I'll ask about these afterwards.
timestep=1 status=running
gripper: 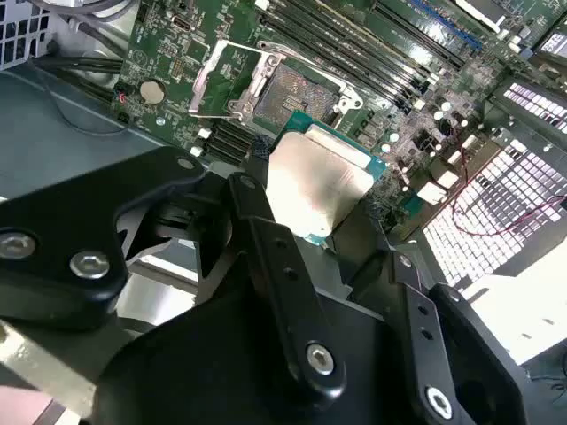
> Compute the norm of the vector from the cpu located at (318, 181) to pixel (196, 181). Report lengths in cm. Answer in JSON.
{"value_cm": 6.2}
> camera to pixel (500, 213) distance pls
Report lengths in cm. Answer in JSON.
{"value_cm": 26.6}
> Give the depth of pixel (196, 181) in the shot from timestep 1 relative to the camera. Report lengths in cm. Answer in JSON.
{"value_cm": 10.1}
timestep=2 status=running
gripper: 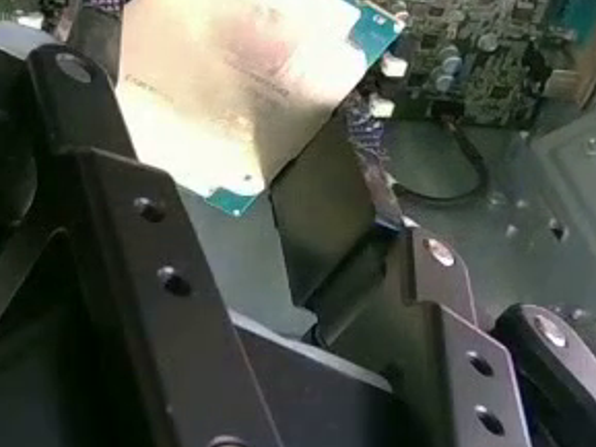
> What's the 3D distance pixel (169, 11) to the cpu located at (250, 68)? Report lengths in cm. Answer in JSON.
{"value_cm": 1.7}
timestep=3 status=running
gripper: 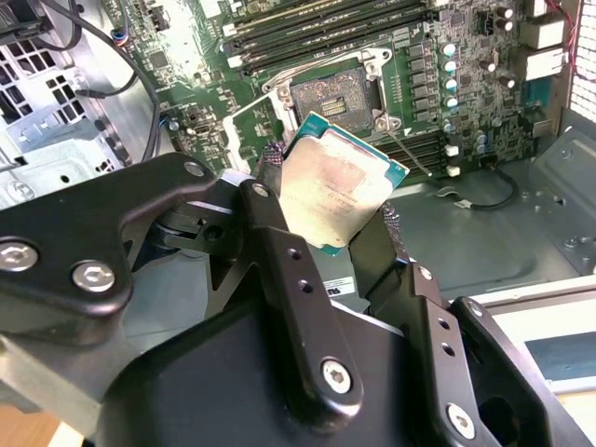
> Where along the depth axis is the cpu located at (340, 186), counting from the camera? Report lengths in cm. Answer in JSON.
{"value_cm": 14.0}
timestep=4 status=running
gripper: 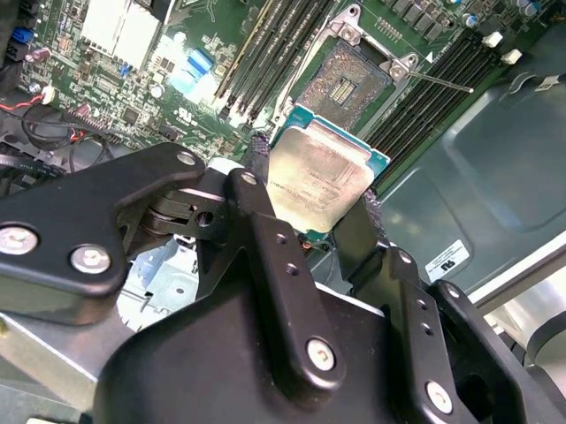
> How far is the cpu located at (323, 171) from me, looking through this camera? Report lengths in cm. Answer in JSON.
{"value_cm": 14.0}
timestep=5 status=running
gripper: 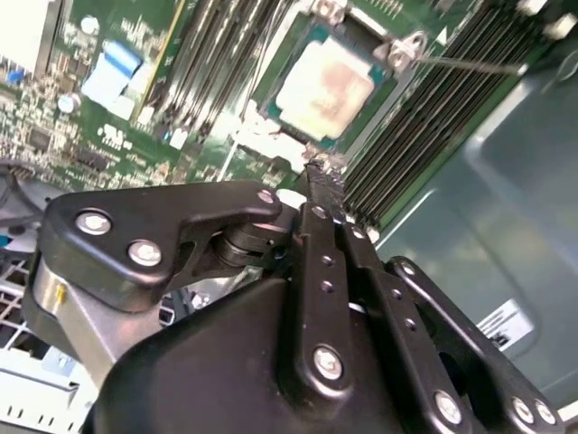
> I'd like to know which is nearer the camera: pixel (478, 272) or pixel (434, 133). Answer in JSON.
{"value": "pixel (478, 272)"}
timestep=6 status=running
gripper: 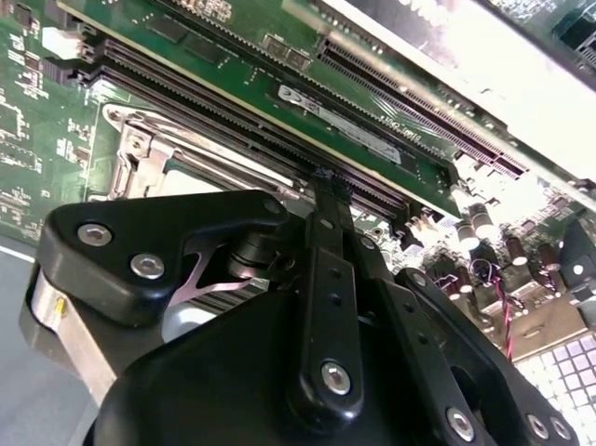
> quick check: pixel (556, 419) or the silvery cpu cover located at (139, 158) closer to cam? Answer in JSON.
{"value": "pixel (556, 419)"}
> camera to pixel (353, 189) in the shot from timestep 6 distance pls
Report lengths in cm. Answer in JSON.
{"value_cm": 15.8}
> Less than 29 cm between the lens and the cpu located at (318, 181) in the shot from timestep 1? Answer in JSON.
{"value": true}
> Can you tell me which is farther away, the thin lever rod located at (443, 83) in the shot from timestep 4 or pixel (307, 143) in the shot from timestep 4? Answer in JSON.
{"value": "thin lever rod located at (443, 83) in the shot from timestep 4"}
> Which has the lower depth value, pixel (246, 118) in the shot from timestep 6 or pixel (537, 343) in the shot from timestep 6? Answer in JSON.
{"value": "pixel (246, 118) in the shot from timestep 6"}
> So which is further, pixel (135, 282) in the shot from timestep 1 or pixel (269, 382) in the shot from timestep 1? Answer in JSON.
{"value": "pixel (135, 282) in the shot from timestep 1"}
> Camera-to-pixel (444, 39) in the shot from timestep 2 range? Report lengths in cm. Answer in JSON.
{"value_cm": 34.7}
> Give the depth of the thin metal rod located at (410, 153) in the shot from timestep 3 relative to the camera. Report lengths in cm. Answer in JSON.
{"value_cm": 30.3}
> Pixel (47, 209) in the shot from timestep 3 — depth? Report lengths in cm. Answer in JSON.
{"value_cm": 7.0}
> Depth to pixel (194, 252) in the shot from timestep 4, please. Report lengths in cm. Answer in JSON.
{"value_cm": 27.9}
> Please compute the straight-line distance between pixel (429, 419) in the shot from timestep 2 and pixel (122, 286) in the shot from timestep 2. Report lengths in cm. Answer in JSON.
{"value_cm": 3.5}
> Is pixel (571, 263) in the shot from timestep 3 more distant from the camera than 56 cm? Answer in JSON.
{"value": false}
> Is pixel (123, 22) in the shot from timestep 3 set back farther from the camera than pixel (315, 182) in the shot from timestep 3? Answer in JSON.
{"value": true}
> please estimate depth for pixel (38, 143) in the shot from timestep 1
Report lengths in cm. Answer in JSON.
{"value_cm": 24.5}
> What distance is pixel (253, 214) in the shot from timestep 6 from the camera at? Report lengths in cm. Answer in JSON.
{"value_cm": 10.8}
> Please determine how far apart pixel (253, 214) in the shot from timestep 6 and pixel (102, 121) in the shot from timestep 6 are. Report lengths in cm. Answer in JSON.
{"value_cm": 9.0}
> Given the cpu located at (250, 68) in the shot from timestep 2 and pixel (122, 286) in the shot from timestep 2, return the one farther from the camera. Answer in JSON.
{"value": "cpu located at (250, 68) in the shot from timestep 2"}
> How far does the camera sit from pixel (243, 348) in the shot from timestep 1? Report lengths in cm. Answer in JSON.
{"value_cm": 6.6}
